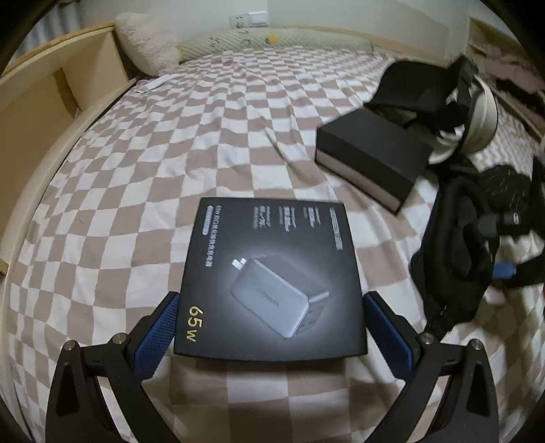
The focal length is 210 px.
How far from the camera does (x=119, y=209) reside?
0.603ft

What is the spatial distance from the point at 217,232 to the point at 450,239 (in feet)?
0.654

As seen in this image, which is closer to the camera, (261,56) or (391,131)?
(391,131)

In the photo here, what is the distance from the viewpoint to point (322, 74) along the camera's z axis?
1.273 ft

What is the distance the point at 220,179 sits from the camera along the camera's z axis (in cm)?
20.6

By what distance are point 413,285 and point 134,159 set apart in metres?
0.349

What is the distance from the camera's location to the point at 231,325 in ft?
0.295

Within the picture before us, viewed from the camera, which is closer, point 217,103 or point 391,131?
point 391,131

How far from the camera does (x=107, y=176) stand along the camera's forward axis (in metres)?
0.214

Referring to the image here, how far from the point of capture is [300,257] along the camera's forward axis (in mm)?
109

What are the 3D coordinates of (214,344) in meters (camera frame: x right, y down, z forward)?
(-0.026, 0.052, 0.085)

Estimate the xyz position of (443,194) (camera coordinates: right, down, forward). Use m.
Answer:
(0.195, -0.044, 0.174)

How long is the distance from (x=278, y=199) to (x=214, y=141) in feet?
0.548

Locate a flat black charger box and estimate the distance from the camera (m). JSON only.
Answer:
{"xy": [270, 278], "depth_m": 0.096}

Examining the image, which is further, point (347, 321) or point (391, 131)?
point (391, 131)

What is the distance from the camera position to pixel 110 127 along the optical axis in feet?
0.968

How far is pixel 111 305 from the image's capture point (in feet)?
0.422

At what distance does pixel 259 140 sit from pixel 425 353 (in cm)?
26.1
